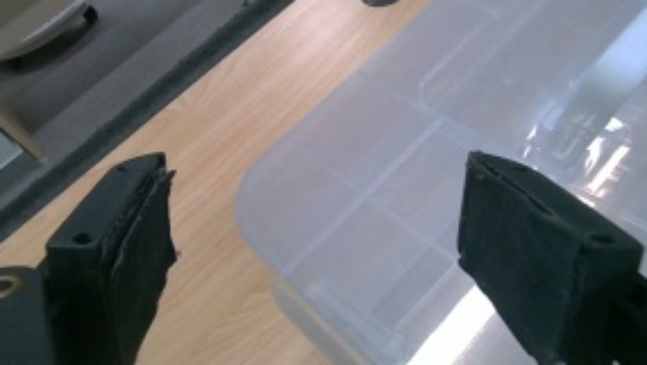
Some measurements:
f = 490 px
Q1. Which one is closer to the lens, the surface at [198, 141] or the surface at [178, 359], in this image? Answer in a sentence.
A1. In the depth comparison of the surface at [198, 141] and the surface at [178, 359], the closer one is the surface at [178, 359].

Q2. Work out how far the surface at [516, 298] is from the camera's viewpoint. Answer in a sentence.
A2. The surface at [516, 298] sits 90 millimeters from the camera.

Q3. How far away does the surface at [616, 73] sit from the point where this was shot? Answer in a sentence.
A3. The camera sees the surface at [616, 73] at a depth of 144 millimeters.

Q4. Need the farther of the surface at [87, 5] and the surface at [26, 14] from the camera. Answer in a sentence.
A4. Between the surface at [87, 5] and the surface at [26, 14], the greater distance from the camera belongs to the surface at [87, 5].

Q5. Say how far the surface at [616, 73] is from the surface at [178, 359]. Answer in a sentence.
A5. The distance of the surface at [616, 73] from the surface at [178, 359] is about 325 millimeters.

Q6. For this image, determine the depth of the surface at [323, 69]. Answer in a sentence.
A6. From where the picture was taken, the surface at [323, 69] is about 489 millimeters away.

